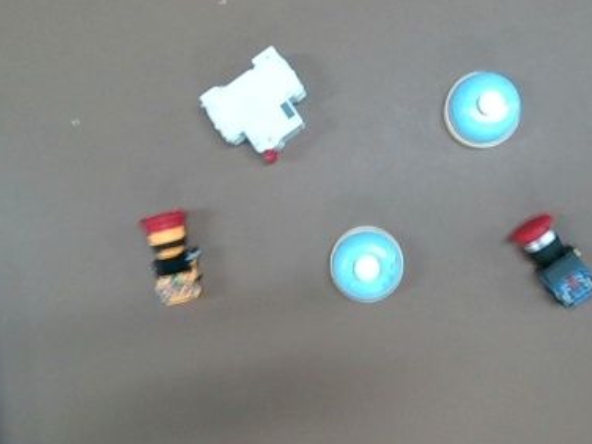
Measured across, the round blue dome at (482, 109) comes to 62 millimeters.
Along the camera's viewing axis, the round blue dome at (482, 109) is 498 millimeters out.
